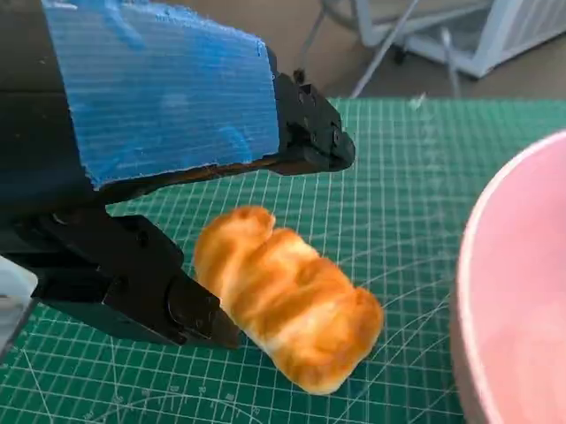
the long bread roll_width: 5.7 centimeters
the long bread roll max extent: 10.7 centimeters
